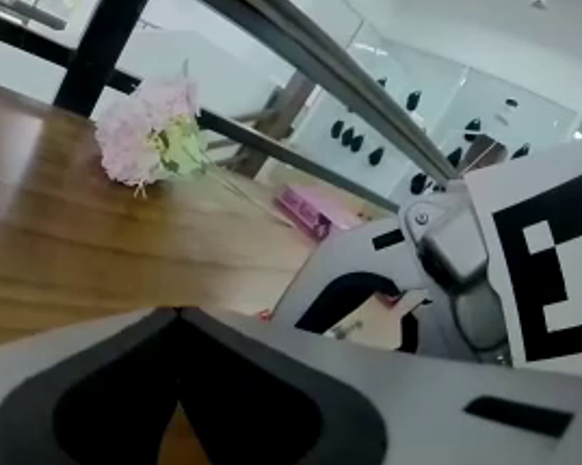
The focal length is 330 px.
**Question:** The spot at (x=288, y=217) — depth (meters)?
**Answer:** 0.516

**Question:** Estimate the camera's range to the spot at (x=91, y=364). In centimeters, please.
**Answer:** 6.6

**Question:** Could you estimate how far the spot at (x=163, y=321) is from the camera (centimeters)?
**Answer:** 10.3

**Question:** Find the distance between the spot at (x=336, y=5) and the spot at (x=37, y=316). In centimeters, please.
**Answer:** 423.1

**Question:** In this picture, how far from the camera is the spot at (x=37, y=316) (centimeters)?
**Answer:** 12.4

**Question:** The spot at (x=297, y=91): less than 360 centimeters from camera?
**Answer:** Yep.

